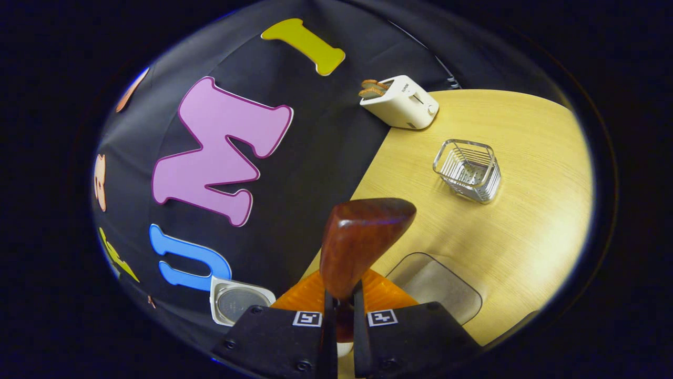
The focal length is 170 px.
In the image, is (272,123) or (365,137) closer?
(272,123)

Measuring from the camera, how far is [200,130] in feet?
0.844

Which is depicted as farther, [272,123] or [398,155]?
[398,155]

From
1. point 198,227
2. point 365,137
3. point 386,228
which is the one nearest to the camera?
point 386,228

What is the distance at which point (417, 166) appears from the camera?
40.9cm

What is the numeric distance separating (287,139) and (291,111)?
8.0 centimetres

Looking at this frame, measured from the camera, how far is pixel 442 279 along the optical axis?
22.2 centimetres

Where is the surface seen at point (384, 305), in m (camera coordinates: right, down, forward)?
(0.026, 0.070, 0.073)

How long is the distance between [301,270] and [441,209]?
0.592m

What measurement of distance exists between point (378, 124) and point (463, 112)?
30.0 cm

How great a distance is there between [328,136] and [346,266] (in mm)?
451

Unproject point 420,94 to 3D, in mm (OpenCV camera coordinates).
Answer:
(216, -293, 328)

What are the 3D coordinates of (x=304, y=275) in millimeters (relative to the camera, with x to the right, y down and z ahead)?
(-144, 401, 657)

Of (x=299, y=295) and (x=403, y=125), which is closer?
(x=299, y=295)

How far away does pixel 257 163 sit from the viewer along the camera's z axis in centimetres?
37.0

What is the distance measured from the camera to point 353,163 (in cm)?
54.5

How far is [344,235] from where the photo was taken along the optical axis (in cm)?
6.7

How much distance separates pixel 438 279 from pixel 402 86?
485 mm

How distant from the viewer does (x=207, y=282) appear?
36.6cm

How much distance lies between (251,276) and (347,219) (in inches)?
24.18

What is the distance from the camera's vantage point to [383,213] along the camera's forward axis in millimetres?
68

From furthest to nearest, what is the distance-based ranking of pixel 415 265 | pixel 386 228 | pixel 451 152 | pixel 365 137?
pixel 365 137, pixel 415 265, pixel 451 152, pixel 386 228

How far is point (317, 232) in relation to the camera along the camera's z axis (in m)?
0.588
